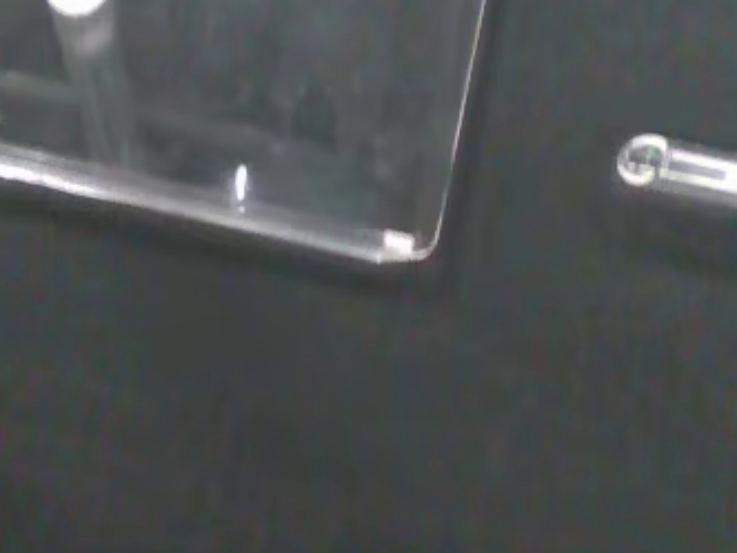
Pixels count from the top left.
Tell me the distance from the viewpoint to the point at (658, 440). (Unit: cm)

31.9 cm.

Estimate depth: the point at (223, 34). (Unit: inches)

13.0 in.

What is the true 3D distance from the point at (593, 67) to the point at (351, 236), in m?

0.075 m.

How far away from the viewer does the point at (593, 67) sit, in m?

0.339 m.

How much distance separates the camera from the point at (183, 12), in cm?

33.2 cm.

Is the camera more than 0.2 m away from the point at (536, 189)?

Yes.

